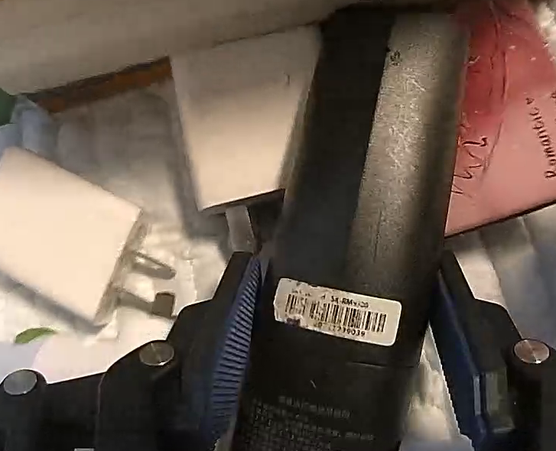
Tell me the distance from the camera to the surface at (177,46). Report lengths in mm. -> ~121 millimetres.
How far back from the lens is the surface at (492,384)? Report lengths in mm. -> ~73 millimetres.
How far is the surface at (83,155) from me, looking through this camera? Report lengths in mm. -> ~153 millimetres.
